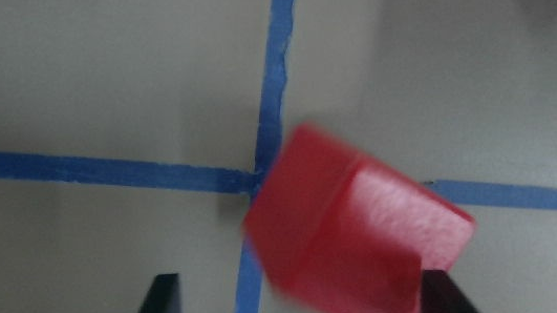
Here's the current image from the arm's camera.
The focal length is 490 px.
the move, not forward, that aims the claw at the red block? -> Right 1.3 centimetres and up 2.4 centimetres.
